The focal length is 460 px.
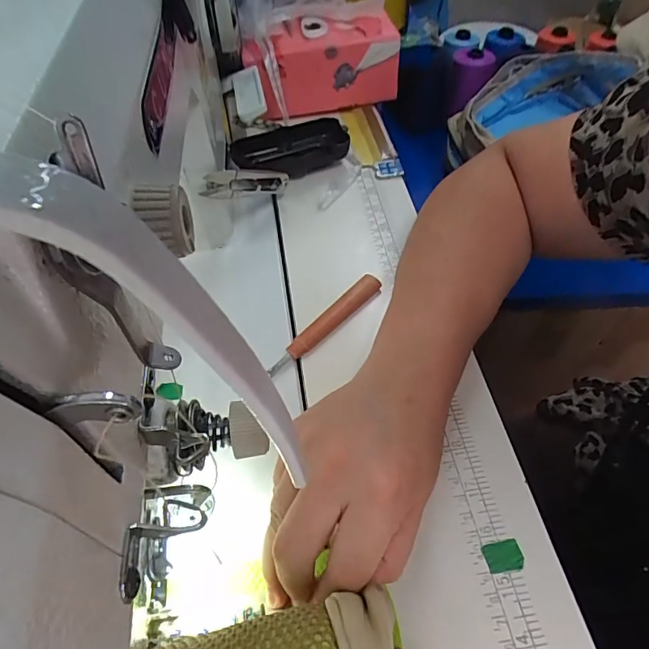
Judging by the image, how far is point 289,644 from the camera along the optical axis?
14.5cm

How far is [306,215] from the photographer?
40.9cm

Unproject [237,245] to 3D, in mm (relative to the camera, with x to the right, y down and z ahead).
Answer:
(-74, -67, 393)

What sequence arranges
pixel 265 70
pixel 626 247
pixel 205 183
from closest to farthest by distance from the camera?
pixel 626 247 → pixel 205 183 → pixel 265 70

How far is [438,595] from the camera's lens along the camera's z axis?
0.23 m

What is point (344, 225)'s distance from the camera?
1.324ft

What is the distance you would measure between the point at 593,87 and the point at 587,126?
0.46 m

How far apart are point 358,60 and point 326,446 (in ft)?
1.43

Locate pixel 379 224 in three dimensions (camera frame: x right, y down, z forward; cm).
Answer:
(4.8, -8.7, 40.4)

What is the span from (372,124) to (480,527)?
466mm

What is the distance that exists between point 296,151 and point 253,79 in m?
0.07

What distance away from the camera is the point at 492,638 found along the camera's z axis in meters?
0.21

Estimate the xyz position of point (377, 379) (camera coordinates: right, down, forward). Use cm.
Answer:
(2.8, 2.9, 23.3)

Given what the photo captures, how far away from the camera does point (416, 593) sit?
0.23 meters

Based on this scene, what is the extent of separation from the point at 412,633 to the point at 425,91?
759mm

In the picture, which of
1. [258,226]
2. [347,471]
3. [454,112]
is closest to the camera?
[347,471]

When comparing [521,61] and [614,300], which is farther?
[521,61]

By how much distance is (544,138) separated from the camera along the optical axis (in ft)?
1.03

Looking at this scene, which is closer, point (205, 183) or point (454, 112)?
point (205, 183)

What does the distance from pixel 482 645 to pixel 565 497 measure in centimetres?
21.9

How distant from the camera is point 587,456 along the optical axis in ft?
1.29

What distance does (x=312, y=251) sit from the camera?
392 mm

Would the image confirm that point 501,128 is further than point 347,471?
Yes
